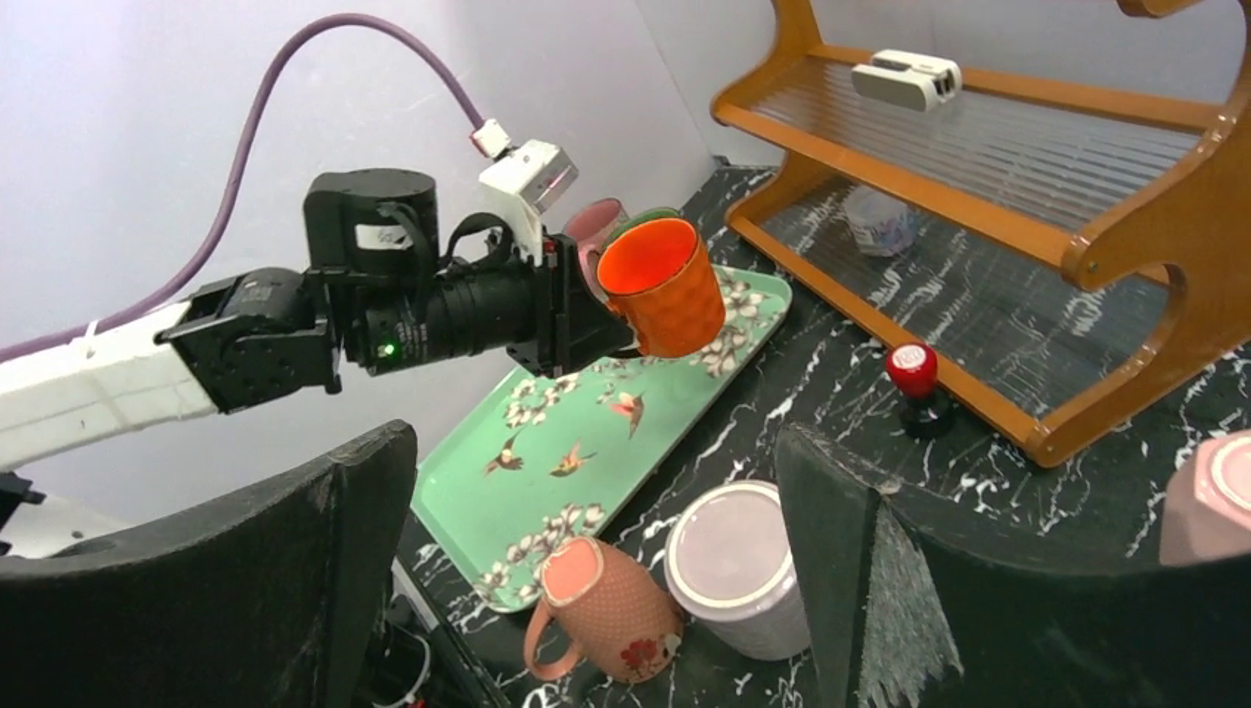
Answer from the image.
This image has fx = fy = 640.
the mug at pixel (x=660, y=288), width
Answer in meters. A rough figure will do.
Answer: 0.08m
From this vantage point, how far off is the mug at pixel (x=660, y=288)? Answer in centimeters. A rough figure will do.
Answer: 48cm
